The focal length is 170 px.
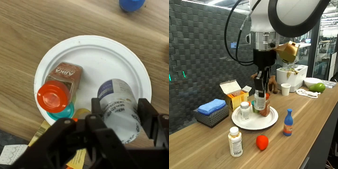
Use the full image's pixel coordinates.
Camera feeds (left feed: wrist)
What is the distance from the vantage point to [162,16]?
268 mm

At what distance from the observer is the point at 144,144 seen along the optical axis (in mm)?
366

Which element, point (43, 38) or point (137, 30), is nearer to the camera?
point (137, 30)

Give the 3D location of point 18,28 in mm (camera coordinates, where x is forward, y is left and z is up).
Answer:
(315, 119, 101)

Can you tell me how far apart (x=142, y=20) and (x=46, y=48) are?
0.173 m

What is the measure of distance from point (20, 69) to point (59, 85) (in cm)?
15.2

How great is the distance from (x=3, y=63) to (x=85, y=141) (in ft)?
0.959

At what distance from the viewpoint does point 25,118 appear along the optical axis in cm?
39.3

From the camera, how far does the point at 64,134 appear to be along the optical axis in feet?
0.349

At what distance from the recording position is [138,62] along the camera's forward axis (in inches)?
11.03

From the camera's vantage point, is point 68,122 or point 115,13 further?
point 115,13

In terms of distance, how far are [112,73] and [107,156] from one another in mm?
245

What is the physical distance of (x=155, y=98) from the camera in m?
0.321

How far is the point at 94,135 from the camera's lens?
0.324ft

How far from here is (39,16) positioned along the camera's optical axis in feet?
0.984

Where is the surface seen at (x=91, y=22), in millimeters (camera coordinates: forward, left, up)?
(289, -12, 105)

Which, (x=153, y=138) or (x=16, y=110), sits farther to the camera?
(x=16, y=110)
